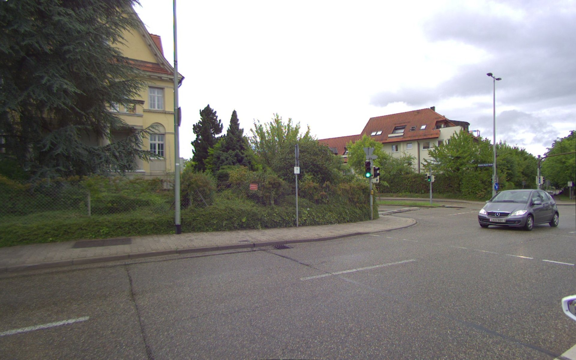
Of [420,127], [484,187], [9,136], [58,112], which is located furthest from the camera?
[420,127]

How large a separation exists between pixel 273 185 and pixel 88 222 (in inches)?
225

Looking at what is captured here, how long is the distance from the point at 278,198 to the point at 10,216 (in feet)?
27.9

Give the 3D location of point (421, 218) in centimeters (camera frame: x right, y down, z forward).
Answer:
(725, 191, 1628)

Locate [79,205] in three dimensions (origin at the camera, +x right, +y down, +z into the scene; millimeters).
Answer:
(-6724, 724, 9407)

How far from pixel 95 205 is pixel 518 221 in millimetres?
15333

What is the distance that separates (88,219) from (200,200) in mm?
3443

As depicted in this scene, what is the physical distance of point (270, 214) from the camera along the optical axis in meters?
10.7

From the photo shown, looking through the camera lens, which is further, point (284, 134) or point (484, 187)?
point (484, 187)

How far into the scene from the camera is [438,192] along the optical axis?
38.5 metres

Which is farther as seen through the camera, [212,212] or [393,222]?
[393,222]

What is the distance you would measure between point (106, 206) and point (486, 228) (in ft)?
44.7

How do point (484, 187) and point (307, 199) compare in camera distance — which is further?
point (484, 187)

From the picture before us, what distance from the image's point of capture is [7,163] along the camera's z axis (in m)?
9.57

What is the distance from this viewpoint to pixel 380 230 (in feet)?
36.7

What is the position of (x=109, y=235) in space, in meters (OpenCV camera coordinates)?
(-5.00, 1.43, 8.17)

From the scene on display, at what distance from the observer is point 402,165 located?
1707 inches

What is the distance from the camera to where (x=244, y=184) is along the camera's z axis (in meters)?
12.1

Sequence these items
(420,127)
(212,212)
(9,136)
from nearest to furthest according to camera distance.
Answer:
(212,212)
(9,136)
(420,127)

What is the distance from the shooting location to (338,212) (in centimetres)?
1309

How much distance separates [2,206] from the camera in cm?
901

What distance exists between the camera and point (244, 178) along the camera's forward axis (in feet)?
41.3

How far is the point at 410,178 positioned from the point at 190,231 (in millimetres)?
38007
